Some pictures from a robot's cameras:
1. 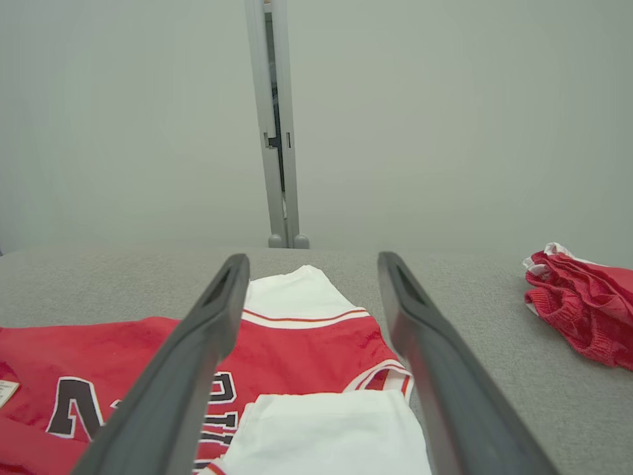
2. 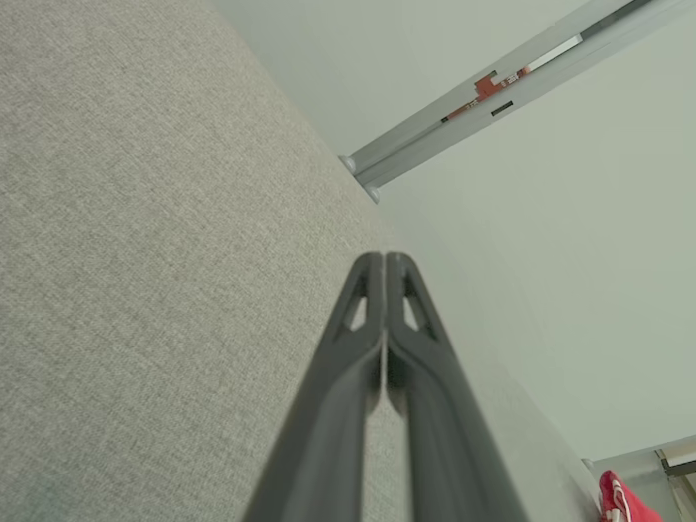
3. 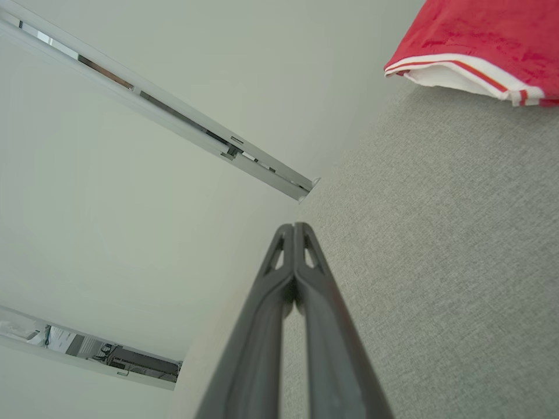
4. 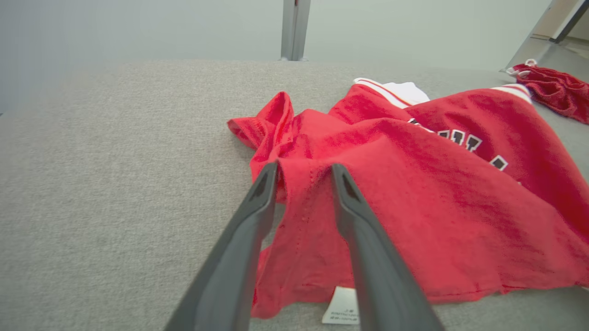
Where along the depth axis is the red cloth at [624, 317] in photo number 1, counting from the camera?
approx. 26.1 cm

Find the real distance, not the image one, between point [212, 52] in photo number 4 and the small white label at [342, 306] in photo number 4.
approx. 73.9 cm

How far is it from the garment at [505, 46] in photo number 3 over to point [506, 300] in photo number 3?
approx. 17.1 cm

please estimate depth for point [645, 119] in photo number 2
approx. 69.2 cm

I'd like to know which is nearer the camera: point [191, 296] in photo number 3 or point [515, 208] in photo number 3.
point [515, 208] in photo number 3

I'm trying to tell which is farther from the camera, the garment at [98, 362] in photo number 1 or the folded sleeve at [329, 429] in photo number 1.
the garment

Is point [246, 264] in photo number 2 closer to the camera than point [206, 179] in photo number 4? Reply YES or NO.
NO

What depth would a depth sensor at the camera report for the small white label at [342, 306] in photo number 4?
approx. 14.2 cm

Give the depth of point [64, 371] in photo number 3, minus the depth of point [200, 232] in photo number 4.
74.4 cm

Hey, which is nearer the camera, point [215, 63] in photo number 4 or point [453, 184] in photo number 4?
point [453, 184] in photo number 4

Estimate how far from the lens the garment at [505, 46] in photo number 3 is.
approx. 19.0 cm

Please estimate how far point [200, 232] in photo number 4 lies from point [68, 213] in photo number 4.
approx. 10.9 cm

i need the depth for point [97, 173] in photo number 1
approx. 85.8 cm

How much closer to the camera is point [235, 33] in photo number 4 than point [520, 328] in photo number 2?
31.2 cm

